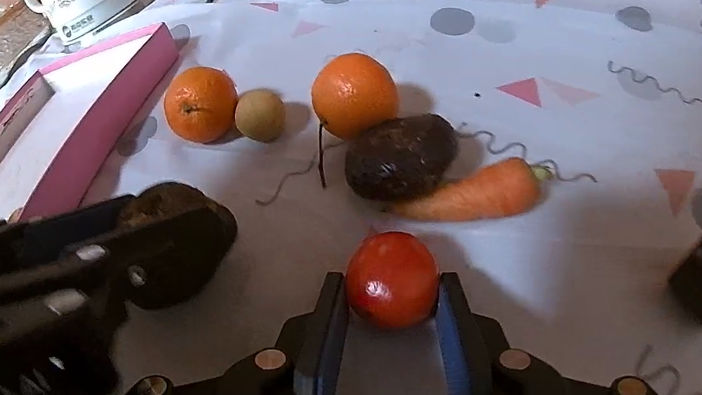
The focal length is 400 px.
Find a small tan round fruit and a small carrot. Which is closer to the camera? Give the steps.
Small tan round fruit: pixel (261, 110), depth ≈ 18.1 cm
Small carrot: pixel (504, 188), depth ≈ 13.8 cm
Compare the depths: 13.8 < 18.1
Closer: small carrot
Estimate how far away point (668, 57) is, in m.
0.22
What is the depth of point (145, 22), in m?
0.30
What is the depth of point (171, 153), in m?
0.19
